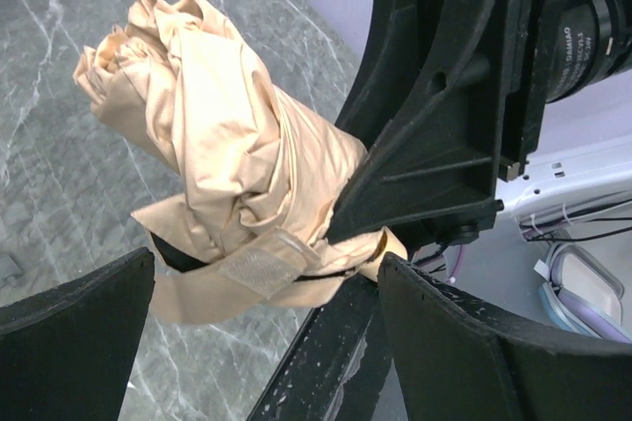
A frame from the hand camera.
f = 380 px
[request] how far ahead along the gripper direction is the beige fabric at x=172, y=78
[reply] 20 mm.
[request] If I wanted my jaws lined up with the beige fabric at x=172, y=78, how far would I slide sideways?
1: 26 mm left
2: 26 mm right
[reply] 1
